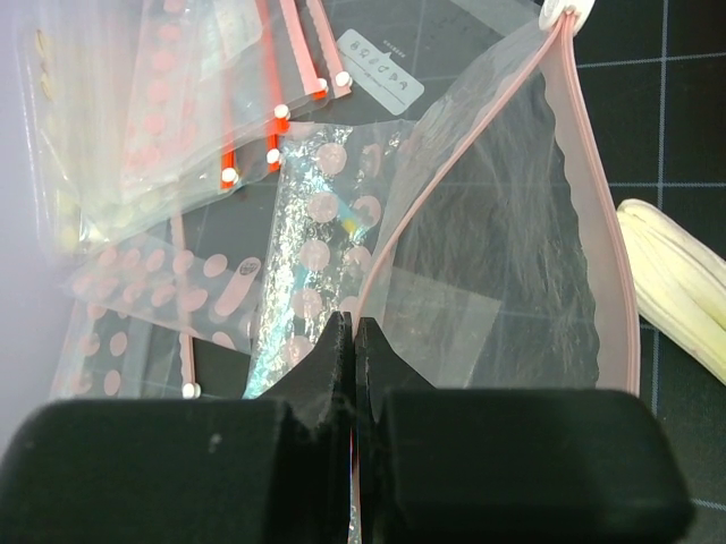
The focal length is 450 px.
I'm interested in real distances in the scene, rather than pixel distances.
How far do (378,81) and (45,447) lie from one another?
0.453m

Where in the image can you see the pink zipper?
(601,217)

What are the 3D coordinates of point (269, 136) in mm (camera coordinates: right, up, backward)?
(-97, 141, -454)

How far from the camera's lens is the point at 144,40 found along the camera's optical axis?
0.529m

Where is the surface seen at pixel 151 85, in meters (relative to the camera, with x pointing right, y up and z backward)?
(-0.246, 0.219, -0.512)

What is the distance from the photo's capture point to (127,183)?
49.1 cm

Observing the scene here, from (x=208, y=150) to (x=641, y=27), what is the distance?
41.4cm

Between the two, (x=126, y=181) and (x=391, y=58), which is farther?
(x=126, y=181)

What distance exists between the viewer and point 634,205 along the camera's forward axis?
1.057ft

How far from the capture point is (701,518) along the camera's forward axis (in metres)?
0.275

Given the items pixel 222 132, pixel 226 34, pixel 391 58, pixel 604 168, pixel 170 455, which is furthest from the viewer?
pixel 226 34

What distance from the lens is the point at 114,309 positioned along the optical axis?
463 mm

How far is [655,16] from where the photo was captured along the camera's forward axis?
14.12 inches

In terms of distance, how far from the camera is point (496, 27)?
404 mm

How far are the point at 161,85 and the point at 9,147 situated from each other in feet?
0.548

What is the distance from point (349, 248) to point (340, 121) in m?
0.212

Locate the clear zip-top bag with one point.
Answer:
(499,261)

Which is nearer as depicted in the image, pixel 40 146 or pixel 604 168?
pixel 604 168

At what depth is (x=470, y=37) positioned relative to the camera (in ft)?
1.349
